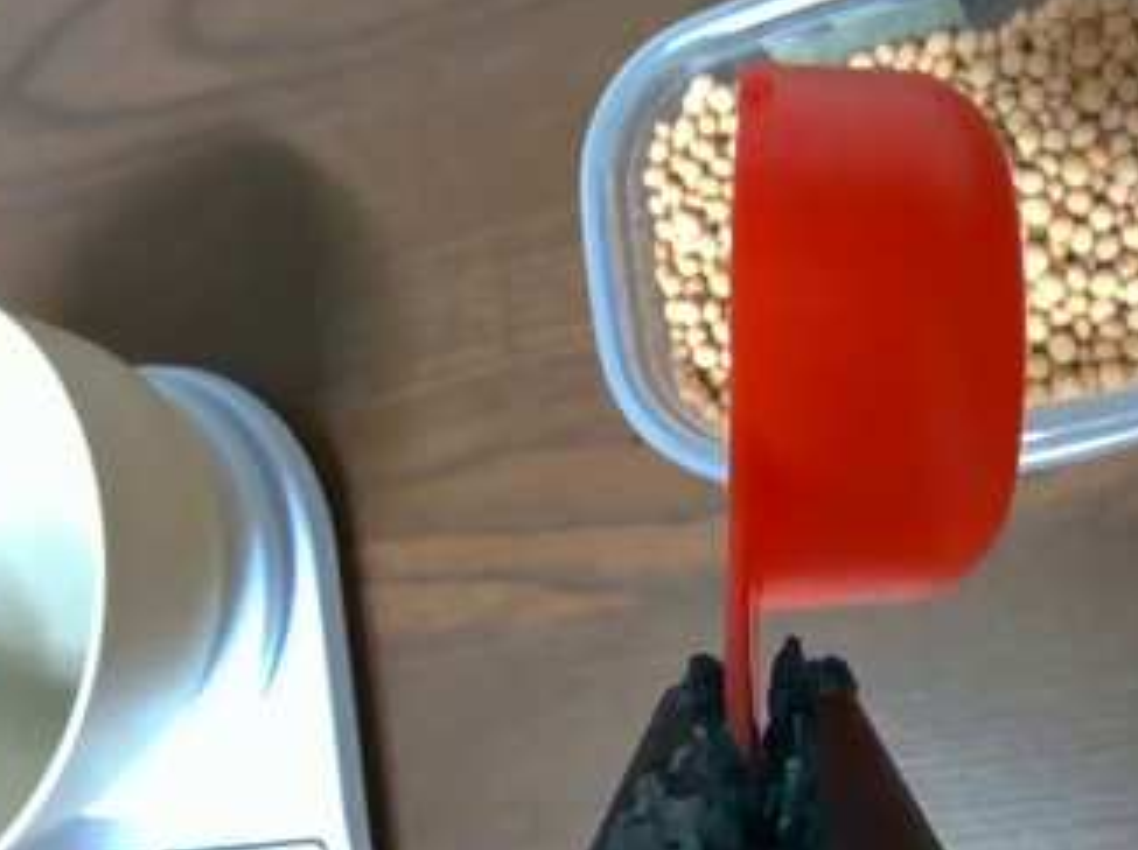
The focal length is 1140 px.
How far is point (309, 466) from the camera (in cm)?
37.2
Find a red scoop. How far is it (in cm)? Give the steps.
Position in the image: (880, 239)
Opposite edges: (734, 405), (1021, 409)
Apparent size = √((1021 − 734)² + (409 − 405)²) = 287 px
True size ≈ 2.6 cm
Depth = focal length × true size ÷ apparent size = 1140 × 2.6 ÷ 287 = 10.3 cm
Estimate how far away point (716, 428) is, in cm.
26.8
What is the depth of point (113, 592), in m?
0.282
